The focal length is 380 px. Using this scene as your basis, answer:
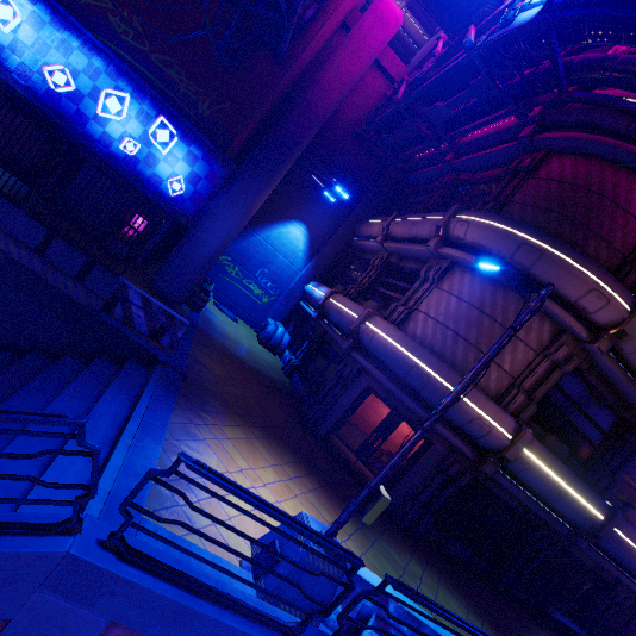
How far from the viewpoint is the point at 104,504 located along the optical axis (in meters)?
4.46

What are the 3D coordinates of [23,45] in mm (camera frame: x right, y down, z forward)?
(-9879, -9081, 12475)

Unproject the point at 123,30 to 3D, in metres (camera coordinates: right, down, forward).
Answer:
(-7.03, -10.31, 13.65)

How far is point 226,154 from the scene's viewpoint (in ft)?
52.5

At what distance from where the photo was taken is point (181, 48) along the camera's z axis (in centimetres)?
1420

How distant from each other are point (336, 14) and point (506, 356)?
1523 centimetres

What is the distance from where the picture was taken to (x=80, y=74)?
42.7ft

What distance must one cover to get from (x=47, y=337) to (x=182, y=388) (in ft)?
11.4

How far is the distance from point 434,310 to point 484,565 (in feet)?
29.8

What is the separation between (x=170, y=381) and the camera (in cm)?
862

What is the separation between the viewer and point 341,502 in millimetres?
10005

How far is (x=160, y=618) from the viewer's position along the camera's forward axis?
3707mm

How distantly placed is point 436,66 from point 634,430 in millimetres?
15294

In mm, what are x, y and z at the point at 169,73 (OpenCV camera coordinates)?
(-5591, -9137, 14272)

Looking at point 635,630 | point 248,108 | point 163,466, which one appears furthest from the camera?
point 635,630

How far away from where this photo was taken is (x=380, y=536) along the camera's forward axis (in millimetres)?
9945

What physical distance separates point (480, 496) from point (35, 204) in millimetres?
15254

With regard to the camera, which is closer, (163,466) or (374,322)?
(163,466)

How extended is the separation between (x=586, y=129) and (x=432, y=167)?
26.2ft

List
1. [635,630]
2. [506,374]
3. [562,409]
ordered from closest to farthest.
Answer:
[506,374]
[562,409]
[635,630]

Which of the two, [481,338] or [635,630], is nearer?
[481,338]

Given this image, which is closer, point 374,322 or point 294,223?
point 374,322

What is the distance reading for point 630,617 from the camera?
16279 mm
